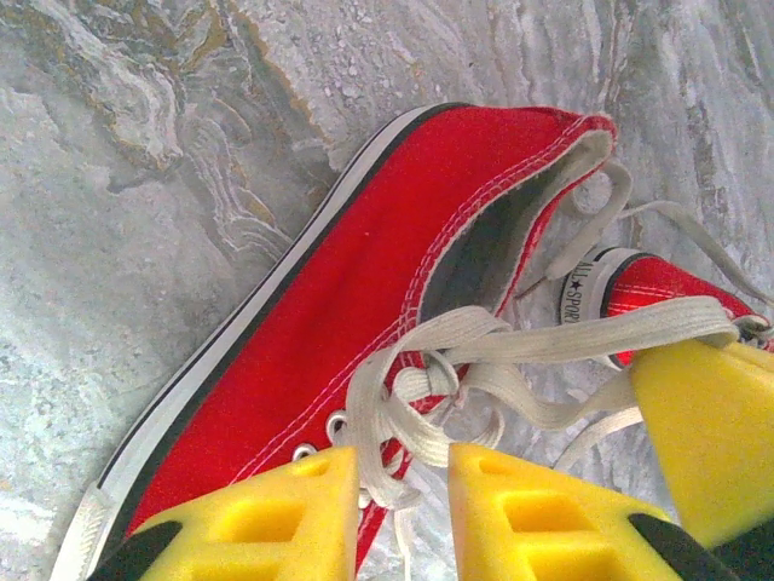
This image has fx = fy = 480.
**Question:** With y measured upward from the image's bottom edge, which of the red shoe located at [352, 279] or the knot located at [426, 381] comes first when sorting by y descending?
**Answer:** the red shoe

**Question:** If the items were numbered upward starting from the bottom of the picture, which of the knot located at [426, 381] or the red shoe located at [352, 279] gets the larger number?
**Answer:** the red shoe

